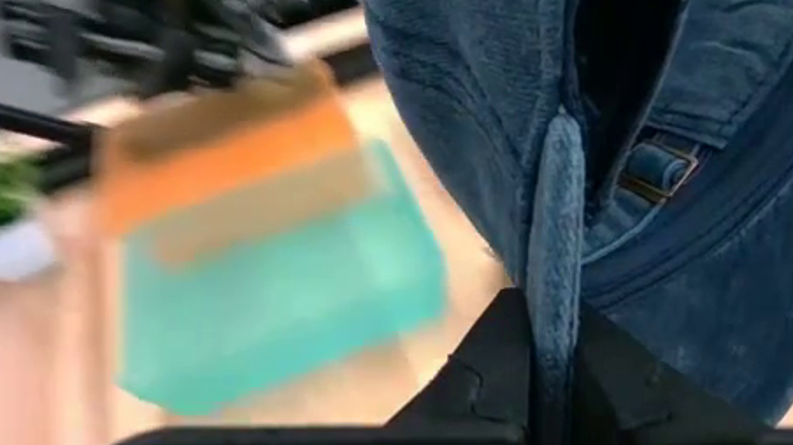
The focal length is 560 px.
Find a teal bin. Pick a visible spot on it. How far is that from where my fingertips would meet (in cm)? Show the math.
Where the fingertips would meet: at (532, 310), depth ≈ 10.9 cm
Teal bin: at (267, 310), depth ≈ 52.3 cm
Forward = object depth - fingertip depth = 52.3 - 10.9 = 41.4 cm
Right of the fingertips ≈ -20.6 cm
Down from the fingertips ≈ 7.1 cm
Straight-line distance = √(forward² + right² + down²) = √(41.4² + (-20.6)² + 7.1²) = 46.8 cm
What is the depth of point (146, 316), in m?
0.50
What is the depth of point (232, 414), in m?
0.46
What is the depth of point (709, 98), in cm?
15.3
